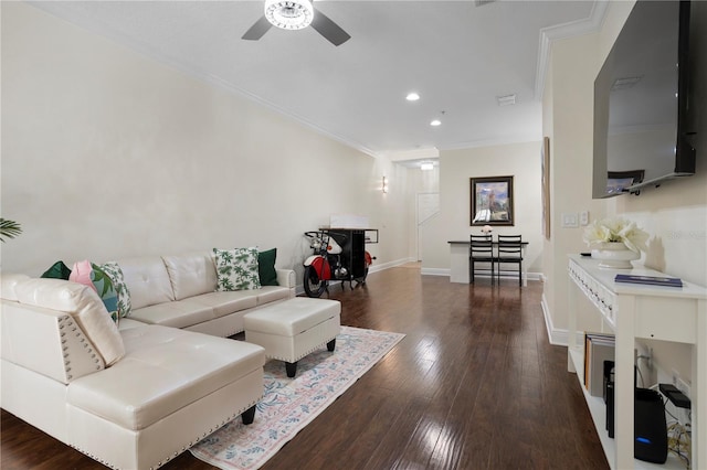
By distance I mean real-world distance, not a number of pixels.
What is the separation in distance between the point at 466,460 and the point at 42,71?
159 inches

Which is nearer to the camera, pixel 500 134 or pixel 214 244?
pixel 214 244

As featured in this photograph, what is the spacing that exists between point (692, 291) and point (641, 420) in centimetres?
65

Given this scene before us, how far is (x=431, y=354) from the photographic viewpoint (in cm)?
298

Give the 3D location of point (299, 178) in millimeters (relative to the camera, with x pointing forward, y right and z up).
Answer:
(5625, -899, 955)

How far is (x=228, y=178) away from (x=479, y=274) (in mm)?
5581

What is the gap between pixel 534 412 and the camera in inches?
80.0

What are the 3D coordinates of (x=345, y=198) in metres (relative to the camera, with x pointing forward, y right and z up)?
(6.98, -0.17, 0.77)

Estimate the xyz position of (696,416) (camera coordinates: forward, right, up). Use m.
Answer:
(1.26, 1.29, -0.69)

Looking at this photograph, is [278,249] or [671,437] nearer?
[671,437]

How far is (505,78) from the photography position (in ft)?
13.7

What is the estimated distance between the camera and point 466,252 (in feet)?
21.9

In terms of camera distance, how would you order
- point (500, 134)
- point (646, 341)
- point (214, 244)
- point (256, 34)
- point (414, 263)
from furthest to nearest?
point (414, 263)
point (500, 134)
point (214, 244)
point (256, 34)
point (646, 341)

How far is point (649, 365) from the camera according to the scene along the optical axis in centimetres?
184

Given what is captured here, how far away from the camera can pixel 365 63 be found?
12.3ft

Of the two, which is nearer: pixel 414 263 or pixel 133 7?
pixel 133 7

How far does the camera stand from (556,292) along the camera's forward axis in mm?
3215

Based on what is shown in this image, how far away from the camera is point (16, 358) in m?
1.81

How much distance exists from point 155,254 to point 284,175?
232cm

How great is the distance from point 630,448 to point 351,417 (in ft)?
4.34

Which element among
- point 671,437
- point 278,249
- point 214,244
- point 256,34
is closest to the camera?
point 671,437

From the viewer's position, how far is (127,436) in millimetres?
1378

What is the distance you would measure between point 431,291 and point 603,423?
4080mm
